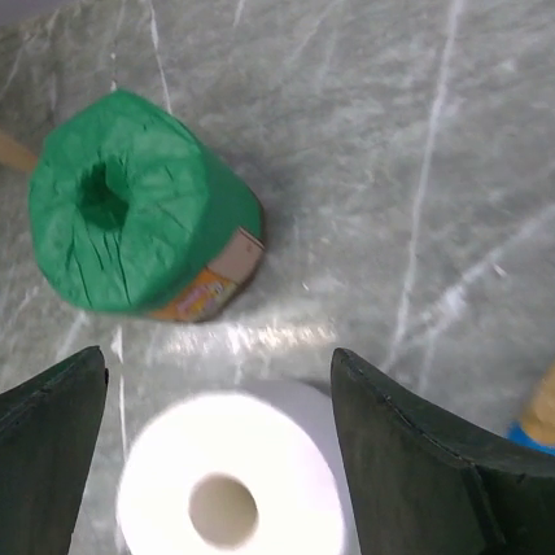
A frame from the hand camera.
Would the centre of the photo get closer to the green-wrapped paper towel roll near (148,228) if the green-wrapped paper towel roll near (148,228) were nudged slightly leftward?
No
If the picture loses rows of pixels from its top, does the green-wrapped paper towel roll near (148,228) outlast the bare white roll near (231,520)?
No
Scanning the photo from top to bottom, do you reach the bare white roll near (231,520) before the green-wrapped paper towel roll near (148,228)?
No
